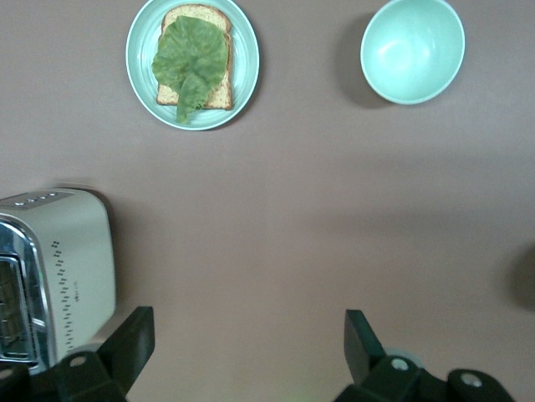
The left/right gap between the gripper fingers and the toaster measures 0.272 m to the left.
Projected onto the approach axis, the distance from the fingertips to the toaster comes to 0.258 m.
